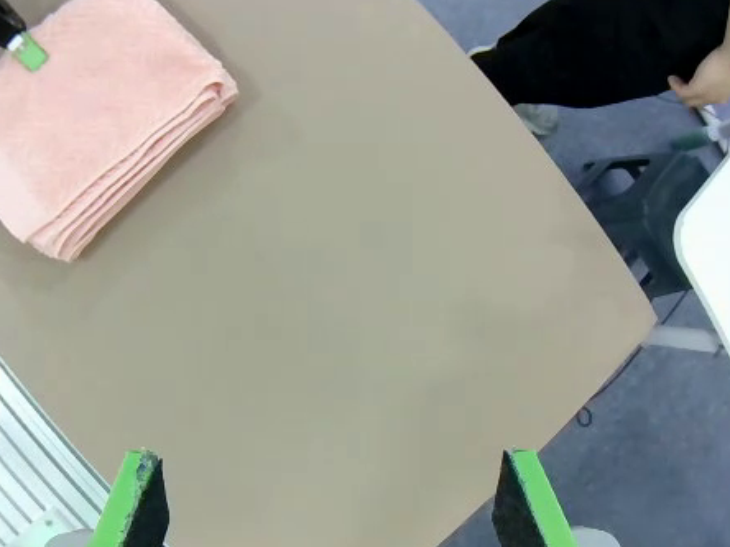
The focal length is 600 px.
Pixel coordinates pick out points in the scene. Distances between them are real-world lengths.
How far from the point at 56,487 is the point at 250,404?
32.6 cm

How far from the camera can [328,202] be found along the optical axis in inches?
23.94

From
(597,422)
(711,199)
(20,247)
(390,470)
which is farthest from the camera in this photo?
(597,422)

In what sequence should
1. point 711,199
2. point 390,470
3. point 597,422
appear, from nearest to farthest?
point 390,470, point 711,199, point 597,422

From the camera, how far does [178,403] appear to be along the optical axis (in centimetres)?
56.8

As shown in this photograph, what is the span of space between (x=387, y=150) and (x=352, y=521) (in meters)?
0.398

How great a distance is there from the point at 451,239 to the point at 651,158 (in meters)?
1.083

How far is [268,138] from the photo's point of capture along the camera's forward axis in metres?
0.598

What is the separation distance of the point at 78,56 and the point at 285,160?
0.236m

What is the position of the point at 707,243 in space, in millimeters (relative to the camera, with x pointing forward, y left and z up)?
(723, -470, 47)

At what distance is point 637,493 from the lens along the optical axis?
163.7 centimetres

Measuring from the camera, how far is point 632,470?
1634 mm

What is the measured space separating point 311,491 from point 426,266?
26.6cm

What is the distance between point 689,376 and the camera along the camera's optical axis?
1.688 metres

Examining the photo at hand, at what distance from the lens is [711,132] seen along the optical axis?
1.662m

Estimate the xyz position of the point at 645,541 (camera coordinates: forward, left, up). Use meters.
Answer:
(1.642, -0.926, -0.840)

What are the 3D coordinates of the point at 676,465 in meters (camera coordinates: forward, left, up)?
(1.671, -1.018, -0.596)

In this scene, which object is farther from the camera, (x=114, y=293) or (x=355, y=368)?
(x=355, y=368)

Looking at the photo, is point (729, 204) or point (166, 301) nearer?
point (166, 301)

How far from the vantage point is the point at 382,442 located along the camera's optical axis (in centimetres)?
61.1

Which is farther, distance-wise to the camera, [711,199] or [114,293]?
[711,199]

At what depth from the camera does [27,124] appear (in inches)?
19.42

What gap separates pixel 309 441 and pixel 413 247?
0.229 m
